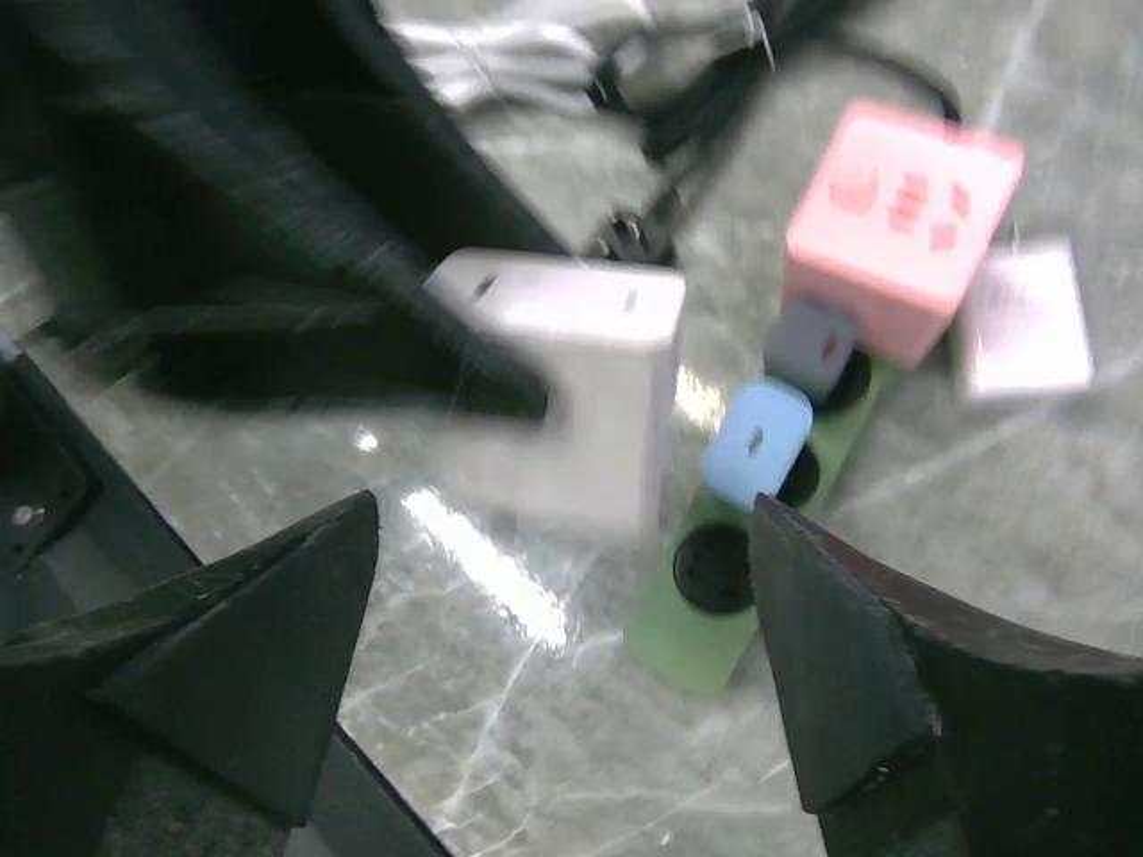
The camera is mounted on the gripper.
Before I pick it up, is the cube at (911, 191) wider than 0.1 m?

no

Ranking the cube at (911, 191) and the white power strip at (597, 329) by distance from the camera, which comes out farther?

the cube

